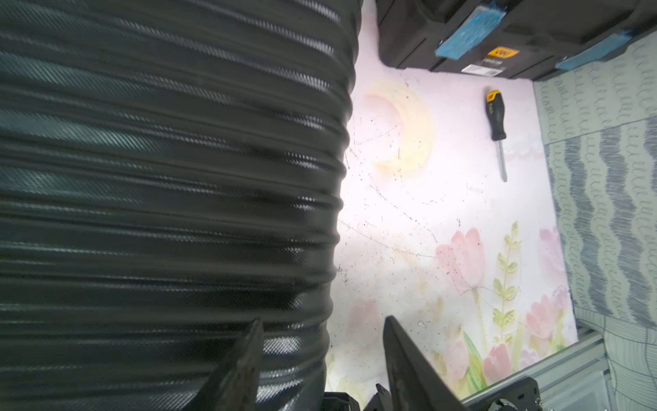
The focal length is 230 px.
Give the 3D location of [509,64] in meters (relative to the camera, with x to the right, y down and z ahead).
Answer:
(0.323, -0.223, 0.400)

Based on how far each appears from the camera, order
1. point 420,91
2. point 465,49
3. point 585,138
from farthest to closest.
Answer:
point 585,138 → point 420,91 → point 465,49

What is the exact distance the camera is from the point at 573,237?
0.512 m

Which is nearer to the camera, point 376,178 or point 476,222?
point 376,178

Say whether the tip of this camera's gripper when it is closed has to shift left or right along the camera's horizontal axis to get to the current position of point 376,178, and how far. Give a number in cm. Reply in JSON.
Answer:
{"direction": "right", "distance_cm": 8.4}

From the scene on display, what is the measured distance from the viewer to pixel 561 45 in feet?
1.140

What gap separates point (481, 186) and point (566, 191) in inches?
10.26

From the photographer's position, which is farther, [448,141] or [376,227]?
[448,141]

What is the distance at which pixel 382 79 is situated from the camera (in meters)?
0.387

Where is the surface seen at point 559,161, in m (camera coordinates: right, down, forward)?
(0.531, -0.082, 0.518)

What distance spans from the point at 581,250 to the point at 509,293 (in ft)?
0.768

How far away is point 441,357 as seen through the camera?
0.385 m

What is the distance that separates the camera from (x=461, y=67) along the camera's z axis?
1.312 ft

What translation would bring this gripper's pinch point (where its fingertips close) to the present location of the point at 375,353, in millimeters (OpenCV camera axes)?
(78, 170, 259)

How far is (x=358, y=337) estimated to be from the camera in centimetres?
34.8

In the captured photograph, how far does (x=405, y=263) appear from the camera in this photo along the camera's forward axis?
1.240 ft

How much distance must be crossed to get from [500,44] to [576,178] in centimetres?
36.6

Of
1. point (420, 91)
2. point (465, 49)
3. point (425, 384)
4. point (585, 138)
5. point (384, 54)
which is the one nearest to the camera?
point (425, 384)

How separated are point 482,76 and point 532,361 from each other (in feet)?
1.702

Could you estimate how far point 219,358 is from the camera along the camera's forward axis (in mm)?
120

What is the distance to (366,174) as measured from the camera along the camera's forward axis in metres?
0.370

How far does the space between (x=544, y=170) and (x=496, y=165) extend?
0.435 feet

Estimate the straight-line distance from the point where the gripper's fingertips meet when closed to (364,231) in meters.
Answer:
0.274

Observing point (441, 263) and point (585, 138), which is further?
point (585, 138)

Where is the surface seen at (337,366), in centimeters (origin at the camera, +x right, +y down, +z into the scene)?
(2.0, 22.7, 33.7)

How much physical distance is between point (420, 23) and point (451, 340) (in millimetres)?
451

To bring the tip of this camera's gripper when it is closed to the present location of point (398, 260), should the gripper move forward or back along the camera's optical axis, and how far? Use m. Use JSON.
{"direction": "forward", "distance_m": 0.280}
